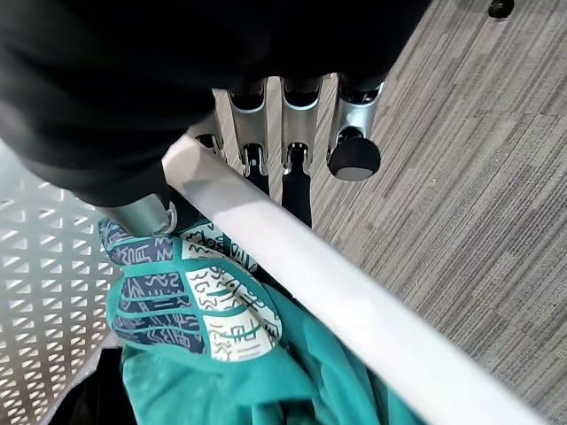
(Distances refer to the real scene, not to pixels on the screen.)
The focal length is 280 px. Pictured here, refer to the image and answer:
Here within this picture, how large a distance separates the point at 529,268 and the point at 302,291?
0.782 meters

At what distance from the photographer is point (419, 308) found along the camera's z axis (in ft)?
2.652

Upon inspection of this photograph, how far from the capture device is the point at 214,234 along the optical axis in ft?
0.385

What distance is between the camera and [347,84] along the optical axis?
0.100 meters

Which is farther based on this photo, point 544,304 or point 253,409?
point 544,304

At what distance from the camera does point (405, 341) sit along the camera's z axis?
0.085m

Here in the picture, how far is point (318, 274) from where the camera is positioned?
0.312 ft

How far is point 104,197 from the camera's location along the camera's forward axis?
0.073 m

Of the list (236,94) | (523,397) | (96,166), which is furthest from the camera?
(523,397)

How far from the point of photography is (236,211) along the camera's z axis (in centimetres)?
10.4

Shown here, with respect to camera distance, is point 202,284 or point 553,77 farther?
point 553,77

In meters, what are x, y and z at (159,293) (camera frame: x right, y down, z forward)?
(-0.049, 0.030, 0.125)

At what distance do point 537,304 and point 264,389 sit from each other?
757 millimetres

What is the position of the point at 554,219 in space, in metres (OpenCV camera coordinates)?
(0.627, -0.016, 0.614)

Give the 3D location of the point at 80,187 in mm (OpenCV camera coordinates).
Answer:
(-45, -9, 67)

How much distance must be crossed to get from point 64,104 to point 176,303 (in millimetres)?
93

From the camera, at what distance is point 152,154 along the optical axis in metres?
0.067

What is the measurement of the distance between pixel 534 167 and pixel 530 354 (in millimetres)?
431

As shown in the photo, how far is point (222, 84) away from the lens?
0.063 m

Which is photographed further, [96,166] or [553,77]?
[553,77]

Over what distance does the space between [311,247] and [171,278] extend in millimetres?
64

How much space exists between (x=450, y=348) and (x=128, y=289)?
132 mm

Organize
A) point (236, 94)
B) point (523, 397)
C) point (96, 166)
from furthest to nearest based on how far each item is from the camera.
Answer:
point (523, 397) → point (236, 94) → point (96, 166)
